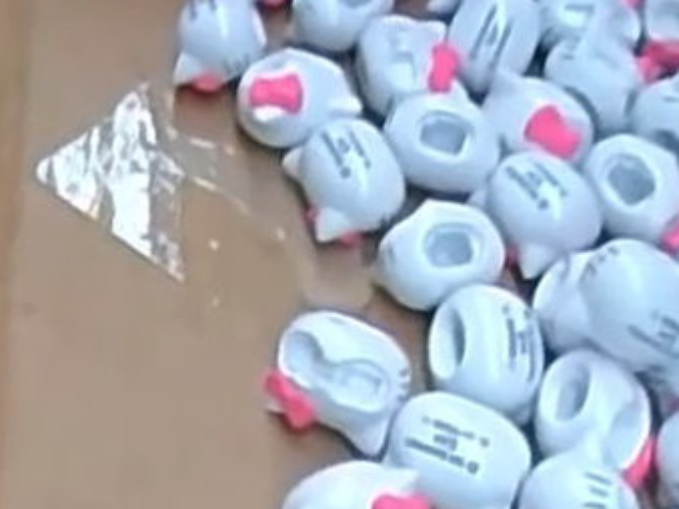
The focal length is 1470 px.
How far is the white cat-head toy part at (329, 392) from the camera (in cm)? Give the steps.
Opposite edges: (278, 341), (410, 391)
Real size ≈ 2.7 cm
Size in pixels = sqrt((410 - 278)^2 + (391 - 341)^2) = 141 px
Depth = focal length * real size / size in pixels = 1470 * 2.7 / 141 = 28.1 cm
